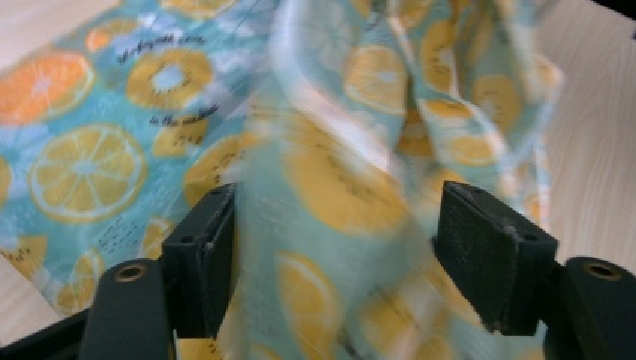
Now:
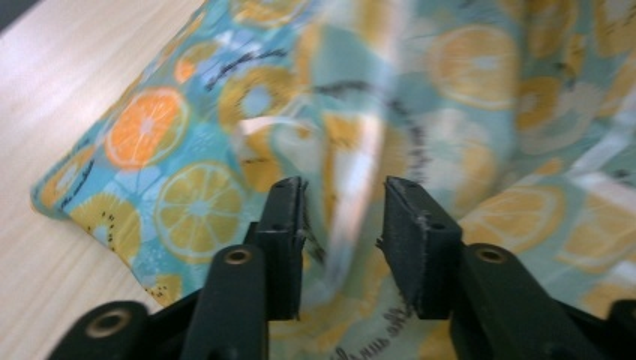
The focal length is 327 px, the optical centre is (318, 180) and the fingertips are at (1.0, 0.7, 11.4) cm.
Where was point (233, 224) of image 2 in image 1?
[122, 187]
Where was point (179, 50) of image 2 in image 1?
[94, 21]
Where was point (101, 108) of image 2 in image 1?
out of view
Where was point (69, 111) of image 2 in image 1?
out of view
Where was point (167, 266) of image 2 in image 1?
[33, 226]
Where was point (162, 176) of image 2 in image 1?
[50, 135]
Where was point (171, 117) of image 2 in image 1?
[73, 81]
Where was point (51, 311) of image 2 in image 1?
out of view
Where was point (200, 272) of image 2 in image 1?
[73, 233]
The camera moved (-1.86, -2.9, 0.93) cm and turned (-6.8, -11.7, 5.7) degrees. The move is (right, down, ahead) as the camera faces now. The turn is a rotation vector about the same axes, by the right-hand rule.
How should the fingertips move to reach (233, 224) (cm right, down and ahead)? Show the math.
In image 1: (122, 187)
Lens distortion: small
Without the rotation = (122, 187) rotated by (6.8, 11.7, -5.7) degrees = (203, 164)
Parallax in y = 164 - 224 = -60 px
Pixels from centre = 164 - 180 = -16 px
Depth = (focal length * move down - pixels from centre * move ahead) / parallax = (327 * (-2.9) - (-16) * 0.93) / (-60) = (-948.3 - (-14.88)) / (-60) = -933.42 / (-60) = 15.6 cm
Right of the camera = (x - centre x) * depth / focal length = (233 - 318) * 15.6 / 327 = -4.1 cm
Down from the camera = (y - centre y) * depth / focal length = (224 - 180) * 15.6 / 327 = 2.1 cm
From the fingertips = (right, down, depth) - fingertips = (-4.1, 2.1, 15.6) - (1.0, 0.7, 11.4) = (-5.1, 1.4, 4.2) cm
Between the fingers? no
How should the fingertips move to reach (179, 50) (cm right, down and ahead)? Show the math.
In image 1: (94, 21)
Lens distortion: small
Without the rotation = (94, 21) rotated by (6.8, 11.7, -5.7) degrees = (156, 11)
Parallax in y = 11 - 50 = -39 px
Pixels from centre = 11 - 180 = -169 px
Depth = (focal length * move down - pixels from centre * move ahead) / parallax = (327 * (-2.9) - (-169) * 0.93) / (-39) = (-948.3 - (-157.17)) / (-39) = -791.13 / (-39) = 20.3 cm
Right of the camera = (x - centre x) * depth / focal length = (179 - 318) * 20.3 / 327 = -8.6 cm
Down from the camera = (y - centre y) * depth / focal length = (50 - 180) * 20.3 / 327 = -8.1 cm
From the fingertips = (right, down, depth) - fingertips = (-8.6, -8.1, 20.3) - (1.0, 0.7, 11.4) = (-9.6, -8.8, 8.9) cm
Between the fingers? no
